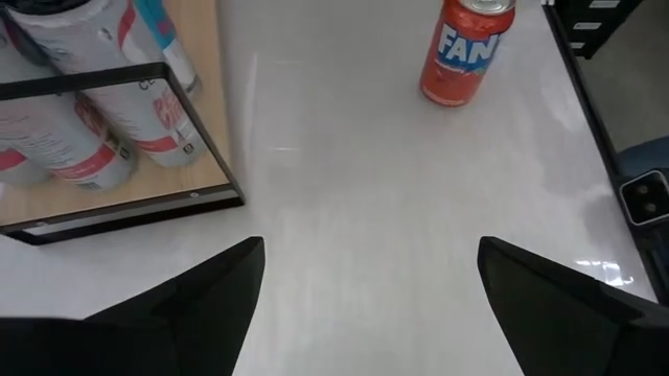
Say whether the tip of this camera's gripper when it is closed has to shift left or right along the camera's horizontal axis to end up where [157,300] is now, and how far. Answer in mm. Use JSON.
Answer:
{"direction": "left", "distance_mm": 45}

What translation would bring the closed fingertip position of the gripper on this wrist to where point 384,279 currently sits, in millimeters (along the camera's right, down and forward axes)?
(32, 61, 197)

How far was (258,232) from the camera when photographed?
0.324 metres

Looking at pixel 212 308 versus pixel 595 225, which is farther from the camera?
pixel 595 225

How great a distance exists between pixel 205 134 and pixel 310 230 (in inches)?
5.39

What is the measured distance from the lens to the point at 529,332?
81 millimetres

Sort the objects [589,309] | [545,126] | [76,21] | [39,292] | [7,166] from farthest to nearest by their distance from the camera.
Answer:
[545,126] → [39,292] → [7,166] → [76,21] → [589,309]

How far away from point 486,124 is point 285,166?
22.9cm

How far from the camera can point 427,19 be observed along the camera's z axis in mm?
451

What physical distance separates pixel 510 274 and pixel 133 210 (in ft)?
1.046

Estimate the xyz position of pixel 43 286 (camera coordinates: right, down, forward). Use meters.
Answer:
(-0.264, 0.085, 0.300)

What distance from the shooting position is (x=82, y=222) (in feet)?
1.008

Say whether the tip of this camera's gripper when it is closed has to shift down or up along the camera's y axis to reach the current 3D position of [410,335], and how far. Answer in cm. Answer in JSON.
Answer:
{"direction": "down", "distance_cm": 10.4}

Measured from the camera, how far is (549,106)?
392 millimetres

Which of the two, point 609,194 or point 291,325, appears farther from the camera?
point 609,194

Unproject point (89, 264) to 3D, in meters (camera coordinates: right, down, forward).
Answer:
(-0.229, 0.068, 0.309)

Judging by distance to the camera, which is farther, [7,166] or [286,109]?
[286,109]

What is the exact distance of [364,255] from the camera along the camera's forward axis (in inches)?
12.43

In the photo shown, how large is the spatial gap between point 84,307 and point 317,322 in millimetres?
205

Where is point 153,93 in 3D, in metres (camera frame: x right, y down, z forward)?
(-0.123, -0.066, 0.225)

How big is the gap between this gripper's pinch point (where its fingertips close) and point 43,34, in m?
0.199

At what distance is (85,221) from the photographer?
30.7 cm

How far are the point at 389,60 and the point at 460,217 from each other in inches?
8.50

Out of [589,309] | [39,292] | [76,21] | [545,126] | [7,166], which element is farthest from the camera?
[545,126]

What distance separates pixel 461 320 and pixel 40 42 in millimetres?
346

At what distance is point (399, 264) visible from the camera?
1.024 feet

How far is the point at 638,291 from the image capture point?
30.3 centimetres
